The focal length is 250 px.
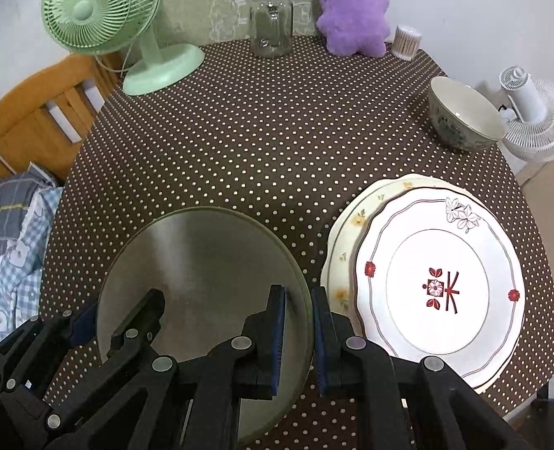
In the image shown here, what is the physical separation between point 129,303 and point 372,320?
6.16 inches

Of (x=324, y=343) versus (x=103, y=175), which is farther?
(x=103, y=175)

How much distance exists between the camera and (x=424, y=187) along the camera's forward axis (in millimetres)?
197

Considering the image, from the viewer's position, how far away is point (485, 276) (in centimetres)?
17.6

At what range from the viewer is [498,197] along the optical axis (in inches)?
9.71

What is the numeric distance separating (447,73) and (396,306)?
0.698 metres

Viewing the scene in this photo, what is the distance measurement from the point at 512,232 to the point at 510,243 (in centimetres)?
10.2

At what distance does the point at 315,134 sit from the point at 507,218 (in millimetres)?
282

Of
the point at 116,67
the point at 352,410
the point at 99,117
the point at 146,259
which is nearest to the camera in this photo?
the point at 146,259

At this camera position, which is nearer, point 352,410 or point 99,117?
point 352,410

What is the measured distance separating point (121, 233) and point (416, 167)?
350mm

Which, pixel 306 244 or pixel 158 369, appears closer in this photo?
pixel 158 369

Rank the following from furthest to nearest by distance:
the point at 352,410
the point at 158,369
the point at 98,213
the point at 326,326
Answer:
the point at 98,213, the point at 352,410, the point at 326,326, the point at 158,369

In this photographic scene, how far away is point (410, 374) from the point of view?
6.3 cm

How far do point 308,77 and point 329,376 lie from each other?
401 mm

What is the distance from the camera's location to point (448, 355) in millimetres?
150

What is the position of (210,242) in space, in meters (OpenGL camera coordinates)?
(-0.038, -0.010, -0.142)

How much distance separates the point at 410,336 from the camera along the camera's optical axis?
165mm

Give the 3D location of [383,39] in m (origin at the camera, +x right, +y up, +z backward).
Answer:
(0.191, 0.351, -0.351)

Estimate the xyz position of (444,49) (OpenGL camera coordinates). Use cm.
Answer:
(42.2, 46.3, -42.9)

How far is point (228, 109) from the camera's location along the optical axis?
0.322 meters

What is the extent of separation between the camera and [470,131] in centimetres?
21.2

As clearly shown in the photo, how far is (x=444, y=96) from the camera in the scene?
265mm
